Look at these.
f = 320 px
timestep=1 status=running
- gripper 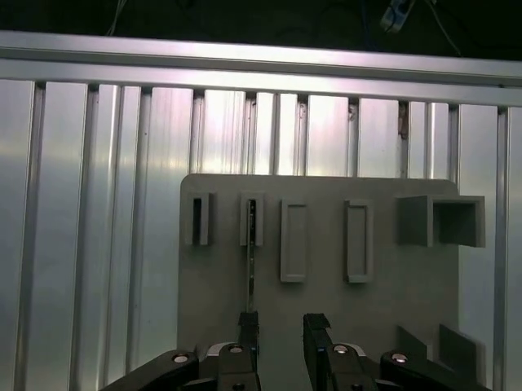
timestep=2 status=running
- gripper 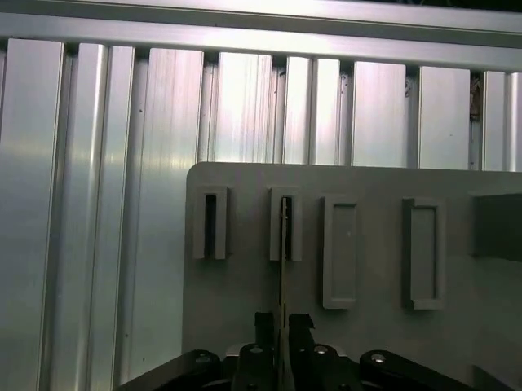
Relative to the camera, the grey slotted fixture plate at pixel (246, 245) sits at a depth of 17 cm.
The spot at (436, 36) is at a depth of 19 cm.
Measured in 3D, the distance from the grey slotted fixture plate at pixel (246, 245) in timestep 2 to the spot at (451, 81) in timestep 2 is 16 cm.
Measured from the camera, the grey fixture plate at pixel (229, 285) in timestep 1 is 23 cm away.
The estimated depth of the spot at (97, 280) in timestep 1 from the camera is 24 cm.
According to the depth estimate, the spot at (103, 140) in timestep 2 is 18 cm from the camera.
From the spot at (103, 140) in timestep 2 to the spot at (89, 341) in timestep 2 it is 11 cm.
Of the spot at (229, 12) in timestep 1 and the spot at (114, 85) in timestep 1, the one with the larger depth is the spot at (229, 12) in timestep 1.
